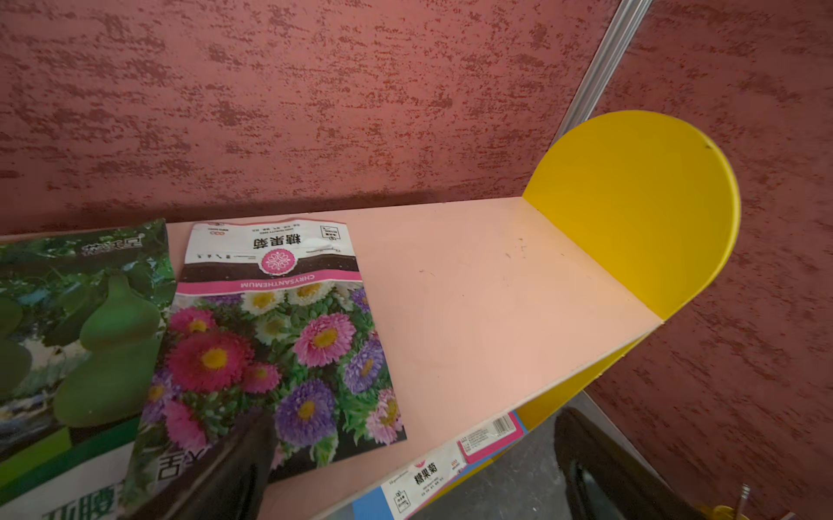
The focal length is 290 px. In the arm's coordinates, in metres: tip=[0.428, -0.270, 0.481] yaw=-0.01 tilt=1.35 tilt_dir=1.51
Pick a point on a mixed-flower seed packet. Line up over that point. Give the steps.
Mixed-flower seed packet: at (273, 343)
Spot straight below the gripper: (384, 483)
Gap right in the picture ≈ -0.069 m
Gap up in the picture ≈ 0.057 m
Picture right, in the arm's axes = (cos(yaw), sin(yaw)) = (cos(-0.01), sin(-0.01)) = (1.000, -0.010)
Picture up, in the arm's axes = (-sin(yaw), cos(yaw)) = (0.010, 1.000)
Move = gap right × picture right + gap up × picture up = -0.069 × (1.000, -0.010) + 0.057 × (0.010, 1.000) = (-0.068, 0.058) m
Target = tip + move = (0.428, -0.270) + (-0.068, 0.058) = (0.360, -0.212) m
Length of the move = √((-0.068)² + 0.058²) = 0.089 m
Lined up already (within 0.02 m)? 0.089 ≥ 0.02, so no
